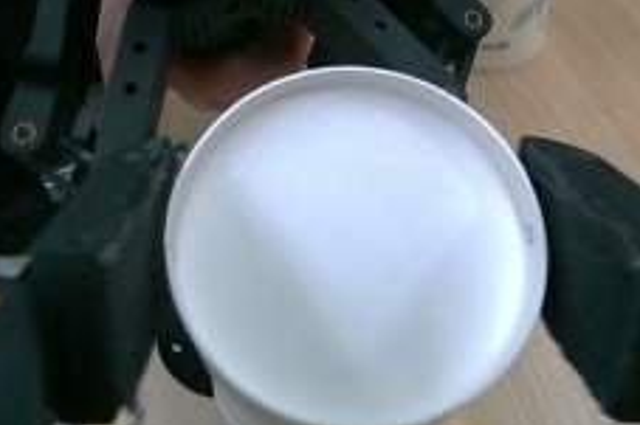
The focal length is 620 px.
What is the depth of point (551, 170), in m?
0.086
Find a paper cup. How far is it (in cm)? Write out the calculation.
Position in the image: (356, 237)
Opposite edges: (227, 115), (467, 403)
Size in the image = sqrt((467 - 227)^2 + (403 - 115)^2) = 375 px
Actual size ≈ 5.3 cm
Distance = focal length * actual size / size in the image = 620 * 5.3 / 375 = 8.8 cm
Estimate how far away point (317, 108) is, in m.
0.087
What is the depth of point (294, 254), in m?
0.079
